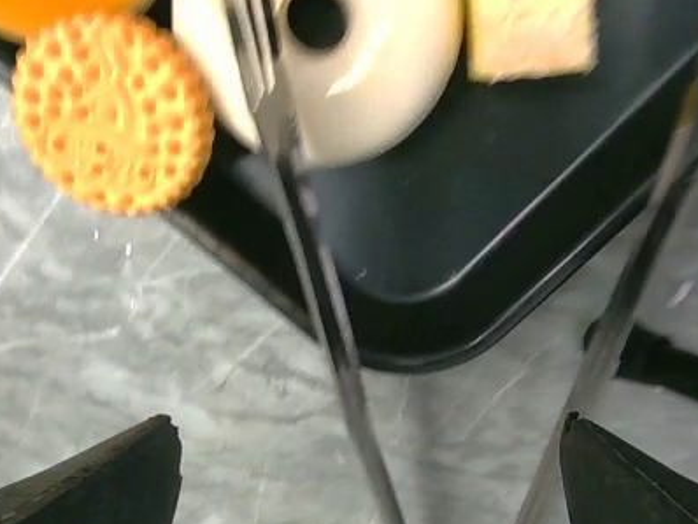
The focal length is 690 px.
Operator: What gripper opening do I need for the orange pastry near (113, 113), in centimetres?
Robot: About 4.7 centimetres.
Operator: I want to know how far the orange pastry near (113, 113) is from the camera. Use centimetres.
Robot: About 16.3 centimetres.
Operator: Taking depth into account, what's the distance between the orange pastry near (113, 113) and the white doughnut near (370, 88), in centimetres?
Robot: About 6.2 centimetres.
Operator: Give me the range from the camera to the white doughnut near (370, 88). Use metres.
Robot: About 0.167 metres.
